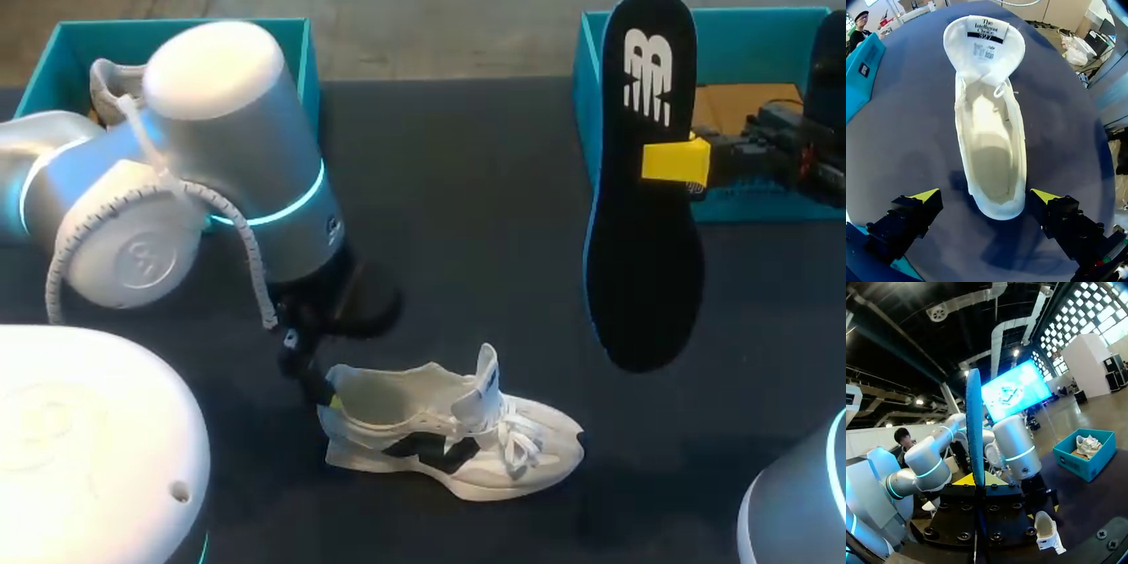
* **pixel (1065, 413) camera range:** 432 cm
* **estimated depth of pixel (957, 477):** 394 cm
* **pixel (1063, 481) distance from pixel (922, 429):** 518 cm
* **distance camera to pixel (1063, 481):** 57 cm
